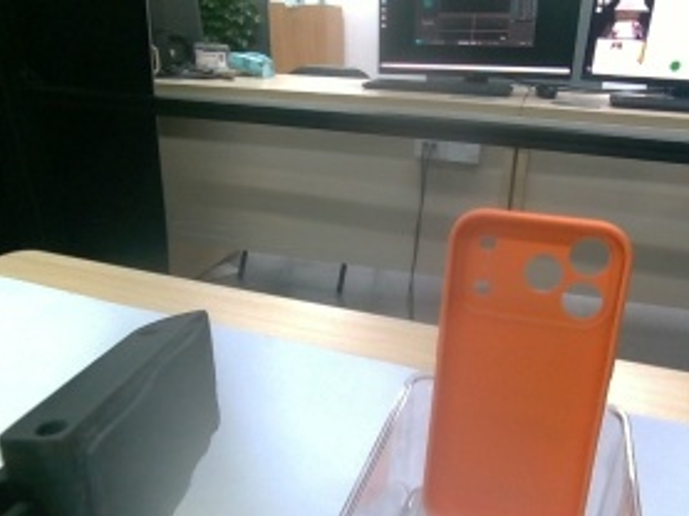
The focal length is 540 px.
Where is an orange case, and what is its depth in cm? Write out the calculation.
Pixel: (526, 336)
Opposite edges: (437, 364), (606, 390)
Span in pixels = √((606 - 437)² + (390 - 364)²) = 171 px
Actual span ≈ 7.6 cm
Depth = focal length · actual span / span in pixels = 540 · 7.6 / 171 = 24.0 cm
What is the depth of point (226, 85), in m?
1.445
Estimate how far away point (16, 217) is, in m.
1.375
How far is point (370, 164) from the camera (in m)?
1.462
